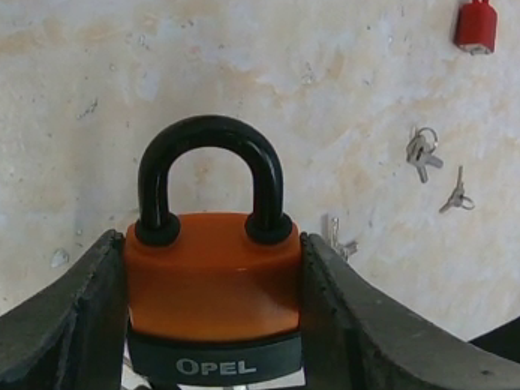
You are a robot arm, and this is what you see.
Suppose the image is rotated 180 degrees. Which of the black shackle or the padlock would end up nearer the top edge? the padlock
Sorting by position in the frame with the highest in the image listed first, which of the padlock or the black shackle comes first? the black shackle
